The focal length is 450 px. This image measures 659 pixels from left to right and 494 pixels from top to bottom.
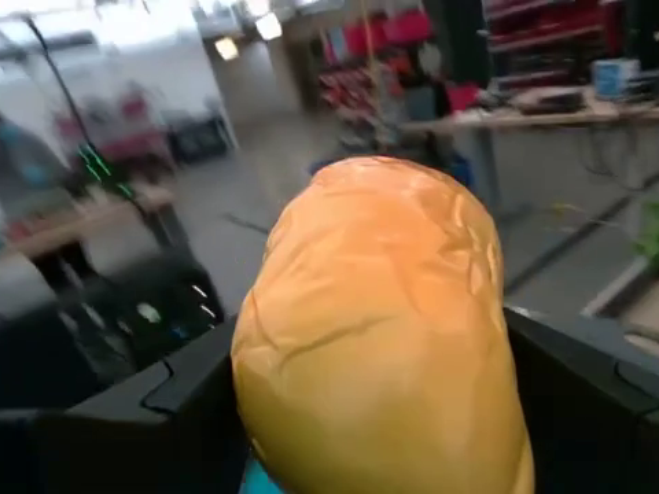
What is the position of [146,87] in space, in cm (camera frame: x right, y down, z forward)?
(-175.6, -153.4, 429.2)

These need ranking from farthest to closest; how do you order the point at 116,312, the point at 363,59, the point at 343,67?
the point at 343,67 → the point at 363,59 → the point at 116,312

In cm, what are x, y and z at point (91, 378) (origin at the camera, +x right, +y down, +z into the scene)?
(-115.4, 63.6, 215.5)

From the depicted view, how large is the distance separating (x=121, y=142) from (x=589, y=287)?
4048mm

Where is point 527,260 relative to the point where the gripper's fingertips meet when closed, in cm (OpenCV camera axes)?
(110.5, 5.3, 236.5)

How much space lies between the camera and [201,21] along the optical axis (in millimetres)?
4531

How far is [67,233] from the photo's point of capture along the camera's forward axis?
230.1cm

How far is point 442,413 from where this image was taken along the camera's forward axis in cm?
6.4

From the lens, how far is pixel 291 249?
0.273 feet

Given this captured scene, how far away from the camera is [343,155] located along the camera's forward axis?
11.752ft

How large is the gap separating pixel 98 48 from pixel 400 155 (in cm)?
293.8

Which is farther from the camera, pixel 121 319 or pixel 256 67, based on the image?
pixel 256 67

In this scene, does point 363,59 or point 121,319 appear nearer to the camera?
point 121,319

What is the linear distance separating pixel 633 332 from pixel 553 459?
165mm

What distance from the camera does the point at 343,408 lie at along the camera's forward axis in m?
0.07

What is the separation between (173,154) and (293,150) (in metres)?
1.32

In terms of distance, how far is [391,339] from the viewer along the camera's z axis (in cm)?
6.7

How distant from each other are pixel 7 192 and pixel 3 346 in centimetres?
117.1

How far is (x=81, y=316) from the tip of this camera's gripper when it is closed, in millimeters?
2453

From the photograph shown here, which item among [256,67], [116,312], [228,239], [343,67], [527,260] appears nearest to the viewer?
[116,312]

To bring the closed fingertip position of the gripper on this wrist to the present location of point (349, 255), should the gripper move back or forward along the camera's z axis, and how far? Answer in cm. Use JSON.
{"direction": "back", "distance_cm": 3.3}

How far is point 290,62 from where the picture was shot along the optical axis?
4923 mm

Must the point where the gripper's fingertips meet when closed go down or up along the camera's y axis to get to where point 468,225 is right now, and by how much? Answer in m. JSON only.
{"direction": "up", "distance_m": 0.024}

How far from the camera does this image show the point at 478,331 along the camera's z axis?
0.235 ft

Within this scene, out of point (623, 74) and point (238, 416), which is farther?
point (623, 74)

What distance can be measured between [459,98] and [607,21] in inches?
95.67

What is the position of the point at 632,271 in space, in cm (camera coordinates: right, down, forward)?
(42.5, 3.4, 61.1)
